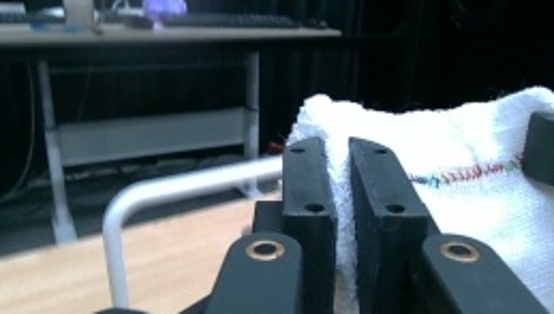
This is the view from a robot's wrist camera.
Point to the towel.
<488, 216>
